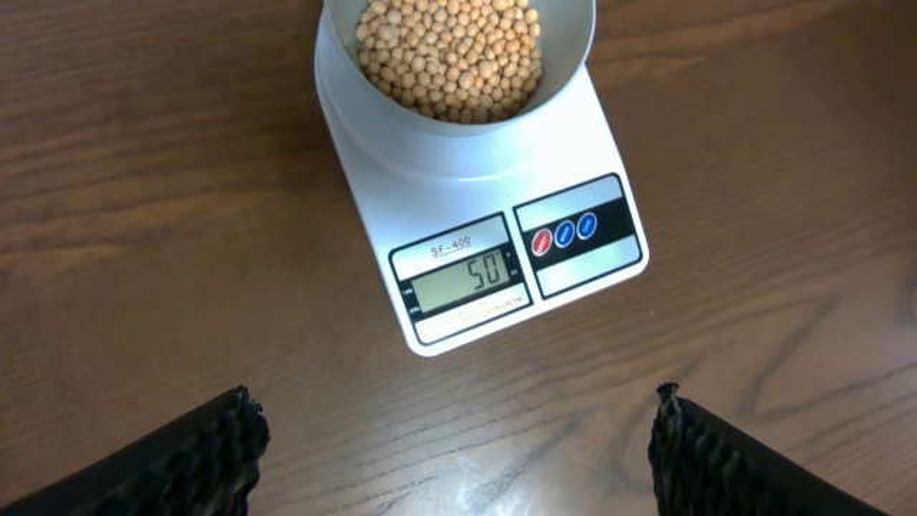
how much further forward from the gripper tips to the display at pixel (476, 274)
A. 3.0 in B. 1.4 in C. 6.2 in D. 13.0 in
C
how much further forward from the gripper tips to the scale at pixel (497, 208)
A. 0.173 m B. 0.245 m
A
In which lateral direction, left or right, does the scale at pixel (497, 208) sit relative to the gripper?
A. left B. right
B
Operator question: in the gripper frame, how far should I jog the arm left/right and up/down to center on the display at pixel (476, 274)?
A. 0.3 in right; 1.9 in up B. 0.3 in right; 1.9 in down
B
